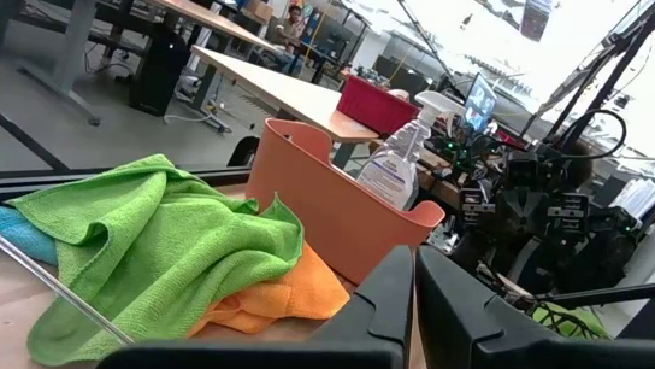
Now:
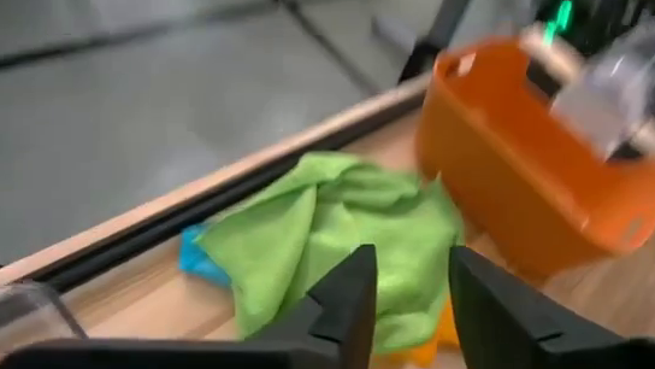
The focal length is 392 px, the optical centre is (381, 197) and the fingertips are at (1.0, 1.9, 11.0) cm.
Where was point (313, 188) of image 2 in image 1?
[163, 174]
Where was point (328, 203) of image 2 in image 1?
[173, 197]
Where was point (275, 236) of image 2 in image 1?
[118, 206]
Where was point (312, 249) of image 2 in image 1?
[163, 213]
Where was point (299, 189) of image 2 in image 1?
[148, 173]
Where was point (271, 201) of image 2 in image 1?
[115, 182]
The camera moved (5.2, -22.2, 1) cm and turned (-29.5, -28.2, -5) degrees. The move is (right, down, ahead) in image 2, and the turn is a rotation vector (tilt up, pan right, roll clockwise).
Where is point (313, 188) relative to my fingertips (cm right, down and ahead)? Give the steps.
In image 1: (163, 174)
Lens distortion: small
With the camera's turn undone = (163, 174) rotated by (29.5, 28.2, 5) degrees = (373, -52)
Shift in y = -52 - 188 = -240 px
Pixels from centre = -52 - 197 = -249 px
Depth = (focal length · move down - pixels from centre · move ahead) / shift = (392 · (-22.2) - (-249) · 1) / (-240) = (-8702.4 - (-249)) / (-240) = -8453.4 / (-240) = 35.2 cm
Right of the camera = (x - centre x) · depth / focal length = (313 - 381) · 35.2 / 392 = -6.1 cm
Down from the camera = (y - centre y) · depth / focal length = (188 - 197) · 35.2 / 392 = -0.8 cm
Offset = (right, down, depth) - fingertips = (-6.1, -0.8, 35.2) - (1.0, 1.9, 11.0) = (-7.1, -2.7, 24.2) cm
Between the fingers? no
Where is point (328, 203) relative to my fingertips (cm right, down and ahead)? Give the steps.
In image 1: (173, 197)
Lens distortion: small
With the camera's turn undone = (173, 197) rotated by (29.5, 28.2, 5) degrees = (383, -25)
Shift in y = -25 - 203 = -228 px
Pixels from centre = -25 - 197 = -222 px
Depth = (focal length · move down - pixels from centre · move ahead) / shift = (392 · (-22.2) - (-222) · 1) / (-228) = (-8702.4 - (-222)) / (-228) = -8480.4 / (-228) = 37.2 cm
Right of the camera = (x - centre x) · depth / focal length = (328 - 381) · 37.2 / 392 = -5.0 cm
Down from the camera = (y - centre y) · depth / focal length = (203 - 197) · 37.2 / 392 = 0.6 cm
Offset = (right, down, depth) - fingertips = (-5.0, 0.6, 37.2) - (1.0, 1.9, 11.0) = (-6.0, -1.3, 26.2) cm
Between the fingers? no
